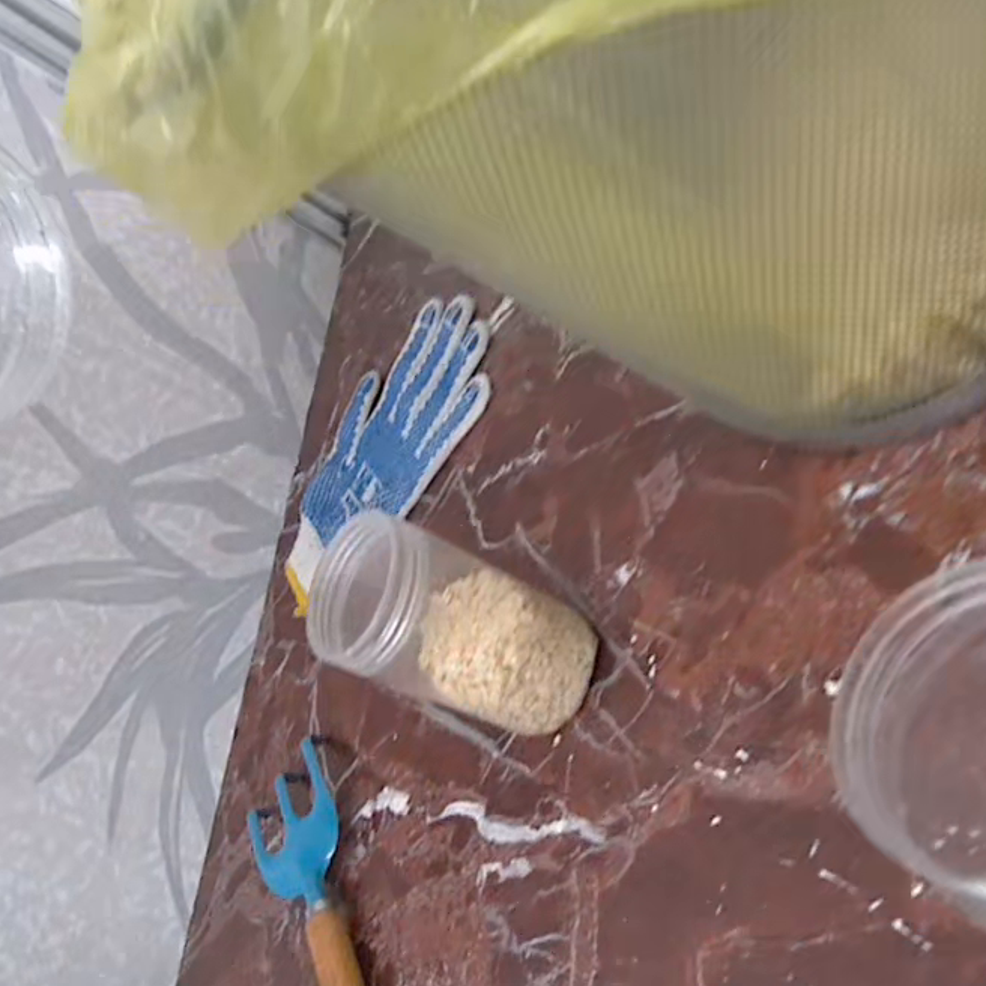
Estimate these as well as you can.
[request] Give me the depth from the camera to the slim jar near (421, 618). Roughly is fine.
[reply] 16 inches
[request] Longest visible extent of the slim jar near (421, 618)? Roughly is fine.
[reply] 5 inches
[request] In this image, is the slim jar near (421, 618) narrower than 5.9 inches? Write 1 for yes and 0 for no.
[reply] 1
